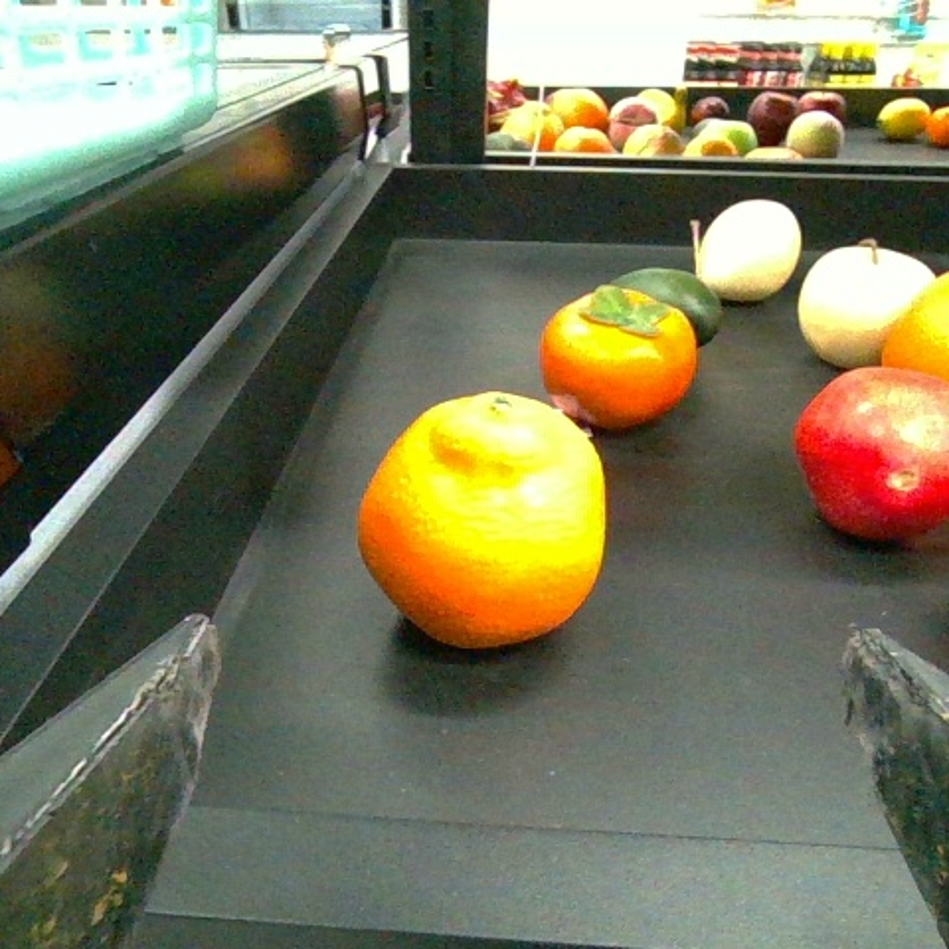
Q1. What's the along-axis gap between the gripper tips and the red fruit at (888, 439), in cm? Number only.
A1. 22.0

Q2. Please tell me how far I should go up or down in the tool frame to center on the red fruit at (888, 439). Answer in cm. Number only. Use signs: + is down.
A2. 8.1

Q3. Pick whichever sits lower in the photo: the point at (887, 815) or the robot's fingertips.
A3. the point at (887, 815)

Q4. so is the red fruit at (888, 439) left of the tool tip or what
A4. no

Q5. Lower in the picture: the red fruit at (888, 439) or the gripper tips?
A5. the gripper tips

